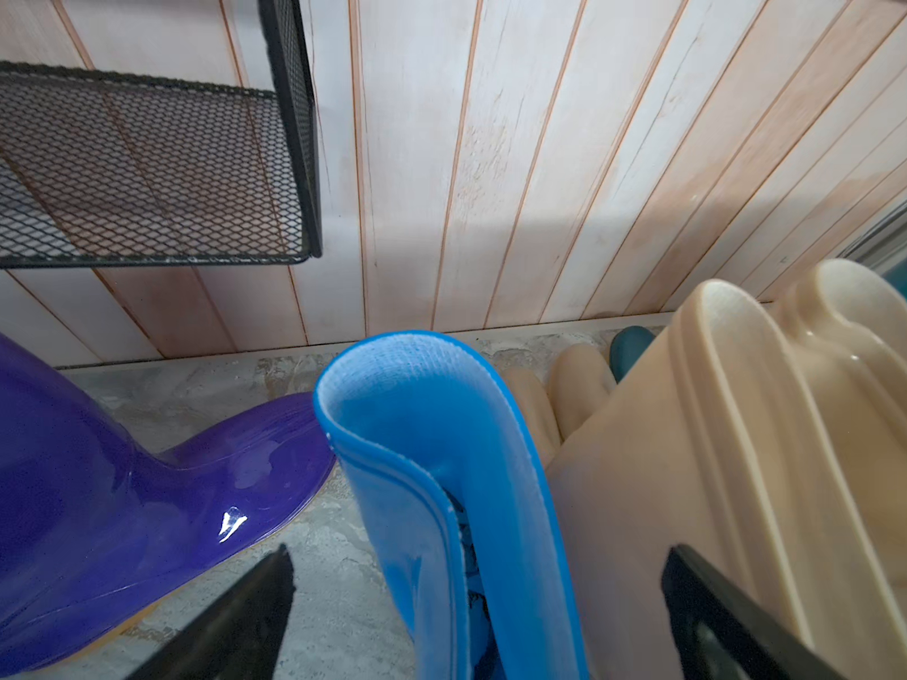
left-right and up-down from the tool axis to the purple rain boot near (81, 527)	183 mm to the left, 60 mm down
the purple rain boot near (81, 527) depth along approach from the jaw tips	59 mm
